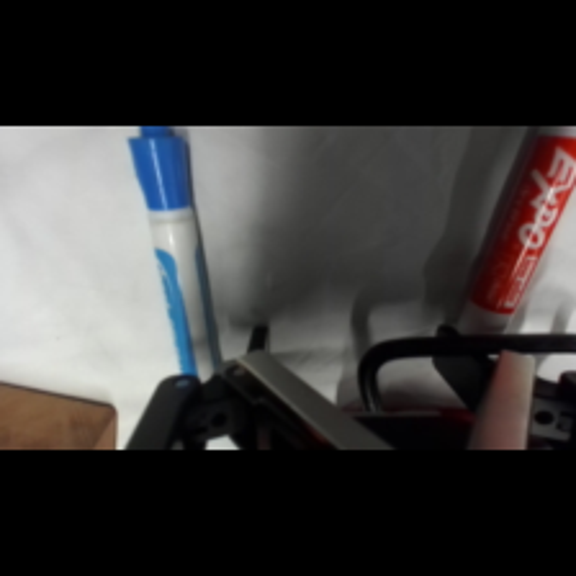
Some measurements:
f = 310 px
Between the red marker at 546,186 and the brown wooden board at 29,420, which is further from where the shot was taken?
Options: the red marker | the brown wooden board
the brown wooden board
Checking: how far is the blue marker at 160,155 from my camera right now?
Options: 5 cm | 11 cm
11 cm
